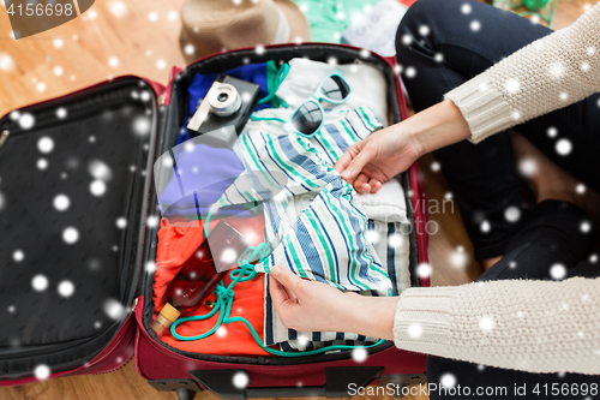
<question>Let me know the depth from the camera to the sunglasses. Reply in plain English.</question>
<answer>Seen from the camera, the sunglasses lie at a depth of 75.1 cm.</answer>
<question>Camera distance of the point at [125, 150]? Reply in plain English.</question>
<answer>The range from the camera to the point at [125, 150] is 76.6 cm.</answer>
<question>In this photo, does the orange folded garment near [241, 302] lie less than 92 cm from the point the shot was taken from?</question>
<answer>Yep</answer>
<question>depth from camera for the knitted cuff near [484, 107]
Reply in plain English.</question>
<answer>From the lens, the knitted cuff near [484, 107] is about 64.7 cm away.</answer>
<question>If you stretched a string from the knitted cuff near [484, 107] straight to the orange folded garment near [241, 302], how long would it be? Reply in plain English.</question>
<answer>The vector from the knitted cuff near [484, 107] to the orange folded garment near [241, 302] has a length of 41.3 cm.</answer>
